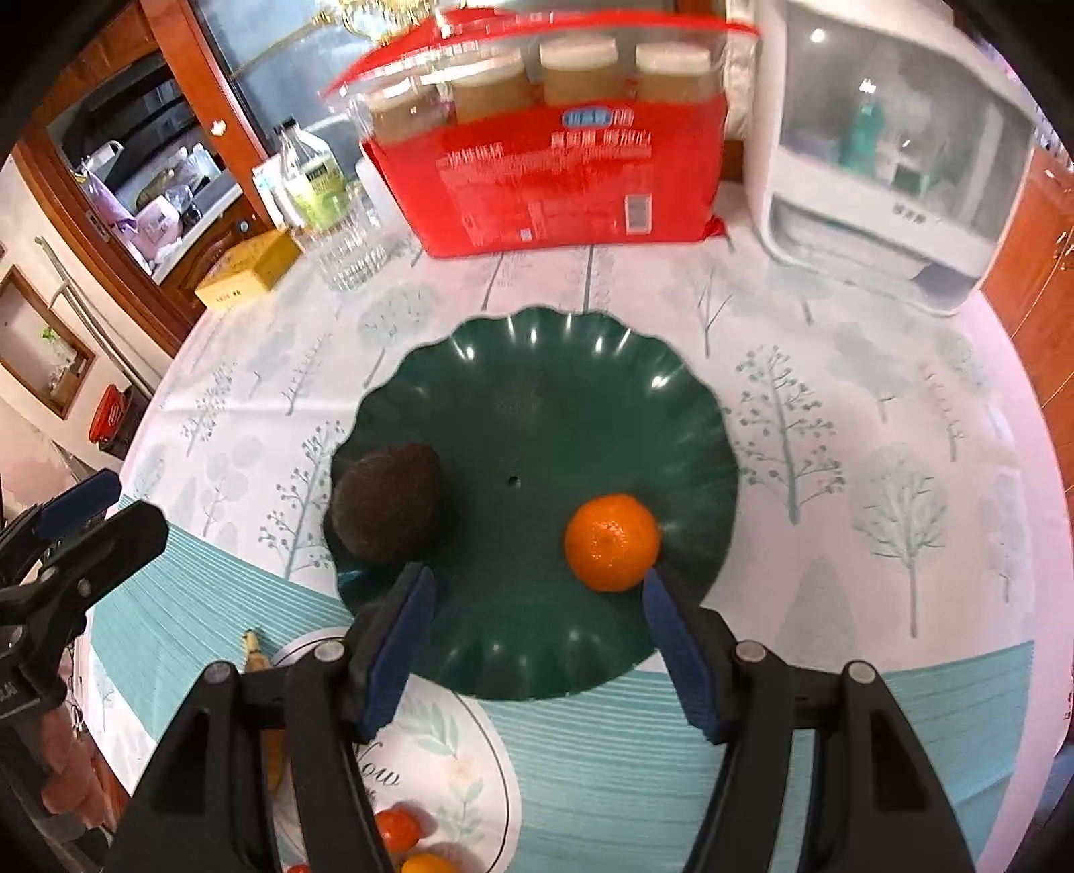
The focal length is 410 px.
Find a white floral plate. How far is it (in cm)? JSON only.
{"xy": [456, 746], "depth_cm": 18.2}
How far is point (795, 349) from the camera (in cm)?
25.2
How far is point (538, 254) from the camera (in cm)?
34.5
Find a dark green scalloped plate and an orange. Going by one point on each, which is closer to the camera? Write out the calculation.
Dark green scalloped plate: pixel (556, 375), depth ≈ 26.1 cm
Orange: pixel (611, 540), depth ≈ 18.2 cm
Depths: 18.2 < 26.1
Closer to the camera: orange
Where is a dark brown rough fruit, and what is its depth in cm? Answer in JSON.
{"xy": [388, 501], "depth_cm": 19.3}
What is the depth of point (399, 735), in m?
0.19
